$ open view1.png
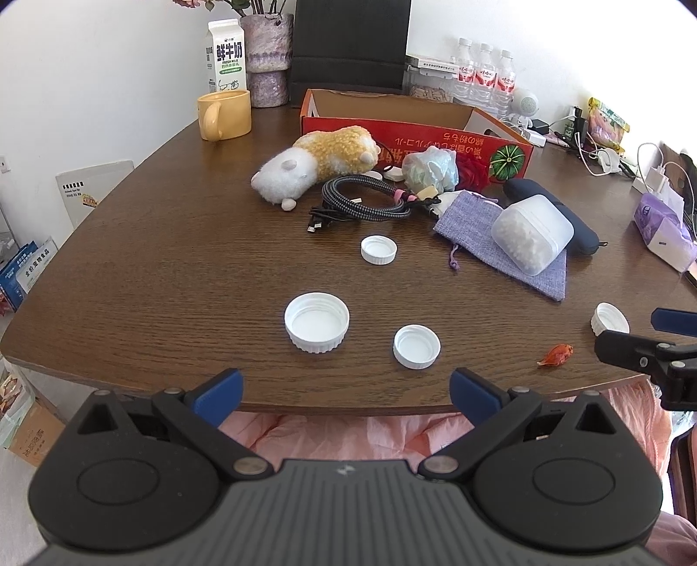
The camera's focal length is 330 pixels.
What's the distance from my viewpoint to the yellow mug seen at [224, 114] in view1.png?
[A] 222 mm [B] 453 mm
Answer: [B]
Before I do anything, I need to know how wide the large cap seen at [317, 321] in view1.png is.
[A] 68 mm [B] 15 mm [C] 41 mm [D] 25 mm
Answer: [C]
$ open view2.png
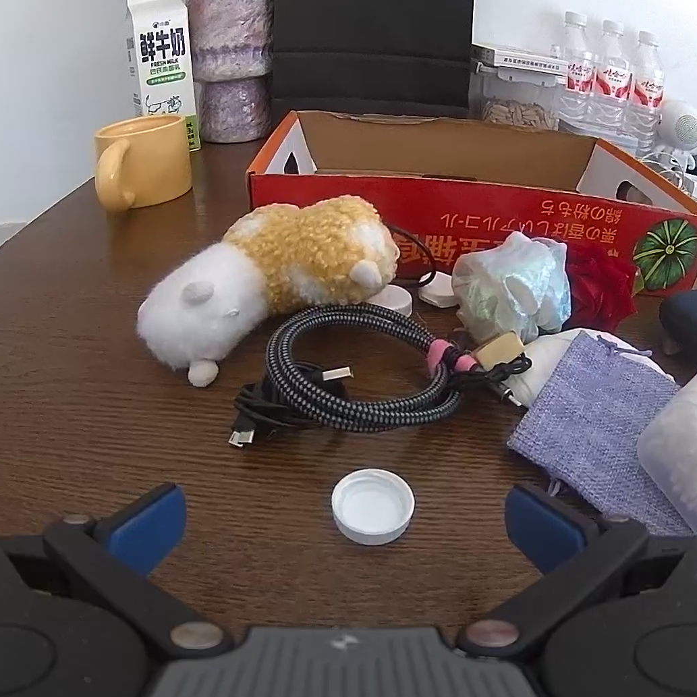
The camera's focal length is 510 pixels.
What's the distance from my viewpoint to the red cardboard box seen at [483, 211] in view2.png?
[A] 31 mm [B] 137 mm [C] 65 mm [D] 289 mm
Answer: [D]
